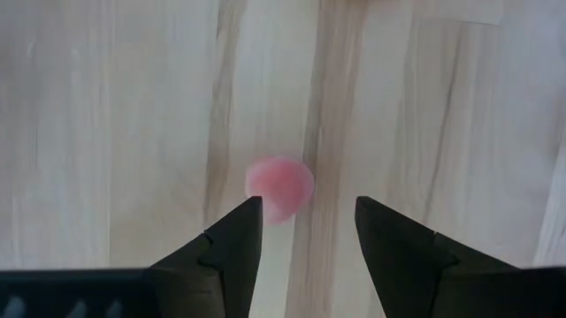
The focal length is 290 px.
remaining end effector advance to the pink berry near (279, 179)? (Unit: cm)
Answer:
3.6 centimeters
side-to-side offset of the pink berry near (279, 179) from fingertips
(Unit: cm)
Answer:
left: 1.3 centimeters
